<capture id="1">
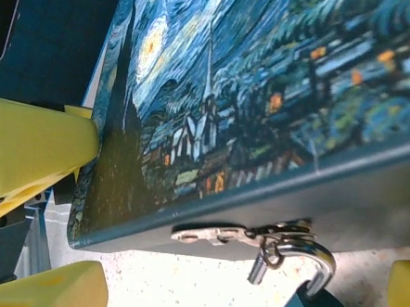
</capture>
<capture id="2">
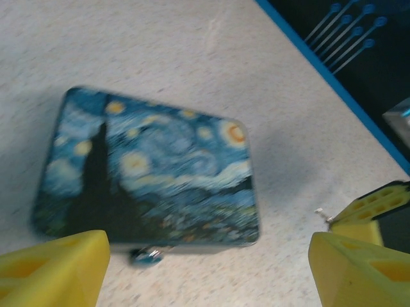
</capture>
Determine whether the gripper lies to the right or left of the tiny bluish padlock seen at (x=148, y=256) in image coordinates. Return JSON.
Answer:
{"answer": "right"}
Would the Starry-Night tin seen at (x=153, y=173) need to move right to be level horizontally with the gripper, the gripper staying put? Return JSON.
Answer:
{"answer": true}
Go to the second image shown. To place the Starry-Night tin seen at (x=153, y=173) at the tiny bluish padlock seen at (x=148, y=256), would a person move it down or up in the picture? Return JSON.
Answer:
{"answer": "down"}
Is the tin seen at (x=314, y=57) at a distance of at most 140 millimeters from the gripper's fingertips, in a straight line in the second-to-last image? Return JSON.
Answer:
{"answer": true}
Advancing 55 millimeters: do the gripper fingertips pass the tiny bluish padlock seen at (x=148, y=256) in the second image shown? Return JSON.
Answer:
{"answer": false}
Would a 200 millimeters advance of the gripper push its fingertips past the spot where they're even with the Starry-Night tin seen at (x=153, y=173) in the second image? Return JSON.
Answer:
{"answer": true}
